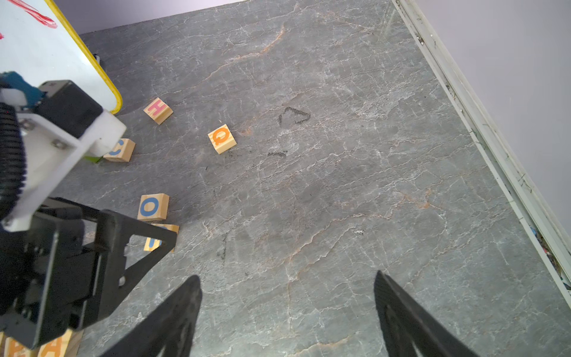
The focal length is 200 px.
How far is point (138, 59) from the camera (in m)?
0.382
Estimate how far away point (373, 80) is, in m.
0.325
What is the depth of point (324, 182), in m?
0.268
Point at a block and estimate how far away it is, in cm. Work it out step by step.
Position in the image: (221, 136)
Opposite edges: (216, 129), (227, 149)
Apparent span = √((227 − 216)² + (149 − 129)²) = 23 px
Actual span ≈ 3.3 cm
Depth = focal length × actual span / apparent span = 200 × 3.3 / 23 = 28.7 cm
